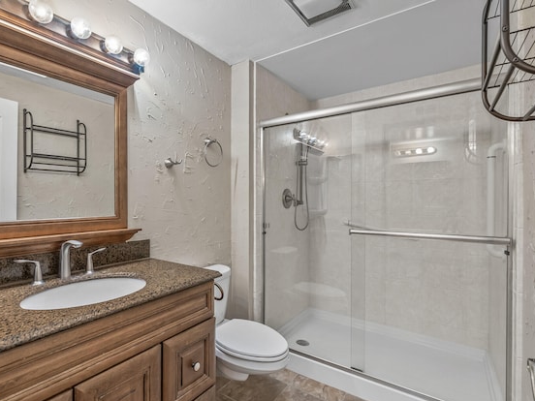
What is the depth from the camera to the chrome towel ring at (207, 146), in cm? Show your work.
Edge pixels: (212, 138), (212, 167)
Physical size across the line of sight ≈ 20.9 cm
Size in the image = 167 − 138 = 29 px
Focal length ≈ 280 px
Distance = focal length × physical size ÷ size in the image = 280 × 20.9 ÷ 29 = 201.8 cm
